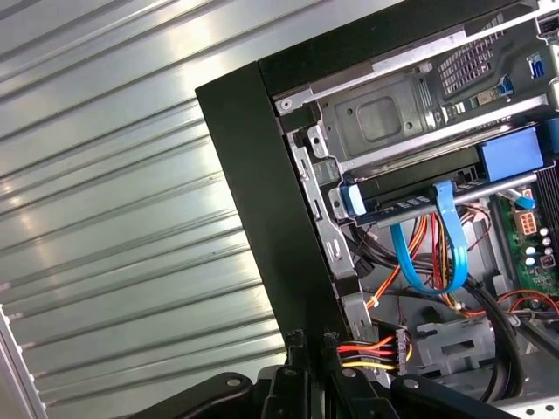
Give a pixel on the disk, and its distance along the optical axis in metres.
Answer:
(410, 202), 0.192 metres

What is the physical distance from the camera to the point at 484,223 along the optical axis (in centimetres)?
32.3

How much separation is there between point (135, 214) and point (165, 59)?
165 mm

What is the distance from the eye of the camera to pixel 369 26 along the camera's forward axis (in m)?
0.16

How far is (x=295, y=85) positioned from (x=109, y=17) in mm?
290

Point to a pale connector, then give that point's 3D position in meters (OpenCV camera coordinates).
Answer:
[399,342], at (0.062, 0.067, 0.177)

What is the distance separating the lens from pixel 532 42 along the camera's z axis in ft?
0.57

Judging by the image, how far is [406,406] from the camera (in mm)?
104

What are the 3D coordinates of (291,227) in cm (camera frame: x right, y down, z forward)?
(0.6, 0.7, 18.1)

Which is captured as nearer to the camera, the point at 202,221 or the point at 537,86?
the point at 537,86

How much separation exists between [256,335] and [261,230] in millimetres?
236

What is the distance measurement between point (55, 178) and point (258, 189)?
0.31 m

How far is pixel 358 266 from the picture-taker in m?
0.29

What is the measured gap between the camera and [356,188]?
184 millimetres

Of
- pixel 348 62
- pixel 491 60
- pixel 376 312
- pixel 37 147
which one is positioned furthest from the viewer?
pixel 37 147

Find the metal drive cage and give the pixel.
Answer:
(385, 113)

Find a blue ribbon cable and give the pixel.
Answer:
(458, 262)

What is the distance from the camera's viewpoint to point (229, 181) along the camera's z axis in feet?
0.59

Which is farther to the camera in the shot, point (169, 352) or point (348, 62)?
point (169, 352)

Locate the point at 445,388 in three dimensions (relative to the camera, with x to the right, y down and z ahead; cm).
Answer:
(5.0, 5.3, 10.3)

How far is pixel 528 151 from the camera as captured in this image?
6.85 inches
